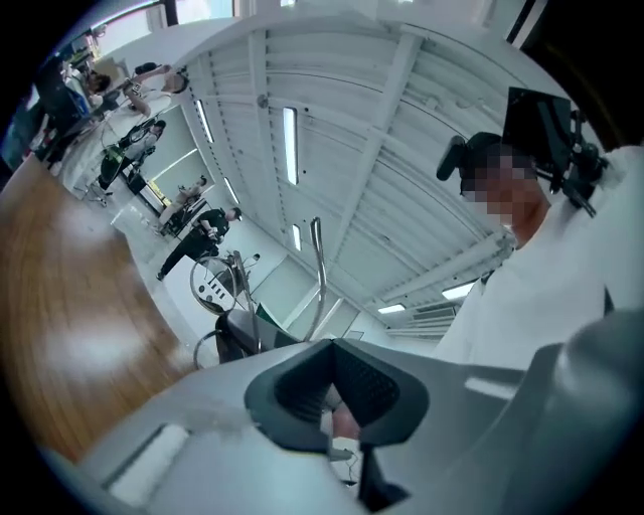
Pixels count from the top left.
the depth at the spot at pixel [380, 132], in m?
I'd say 1.16 metres.

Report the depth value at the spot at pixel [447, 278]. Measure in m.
The camera is 2.06 metres from the spot at pixel [447, 278].

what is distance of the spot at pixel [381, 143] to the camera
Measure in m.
Roughly 1.38 metres.

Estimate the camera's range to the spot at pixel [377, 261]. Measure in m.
I'd say 3.15 metres.

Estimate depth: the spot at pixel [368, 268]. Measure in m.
Somewhere near 3.57 metres.

